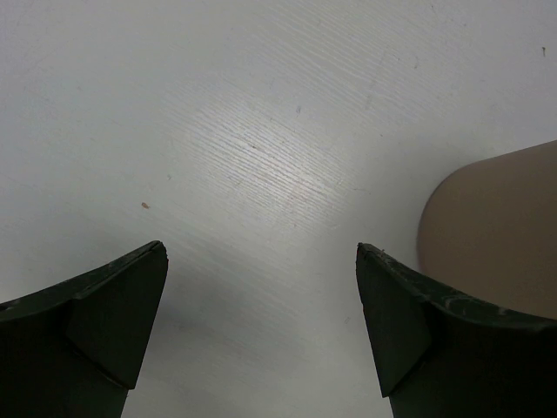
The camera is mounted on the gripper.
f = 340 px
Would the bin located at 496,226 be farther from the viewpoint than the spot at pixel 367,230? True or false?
false
